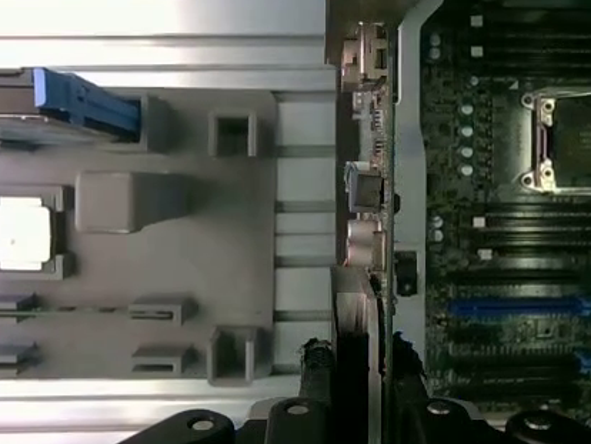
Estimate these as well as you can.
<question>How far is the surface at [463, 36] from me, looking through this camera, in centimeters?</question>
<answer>Approximately 37.1 cm.</answer>
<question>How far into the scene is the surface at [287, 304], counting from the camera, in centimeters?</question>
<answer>Approximately 41.2 cm.</answer>
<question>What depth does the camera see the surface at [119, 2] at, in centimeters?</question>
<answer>Approximately 40.1 cm.</answer>
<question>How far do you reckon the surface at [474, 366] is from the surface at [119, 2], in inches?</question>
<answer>Approximately 14.2 in.</answer>
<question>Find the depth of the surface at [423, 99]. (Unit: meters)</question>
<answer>Approximately 0.379 m.</answer>
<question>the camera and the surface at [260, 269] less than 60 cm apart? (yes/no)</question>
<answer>Yes.</answer>
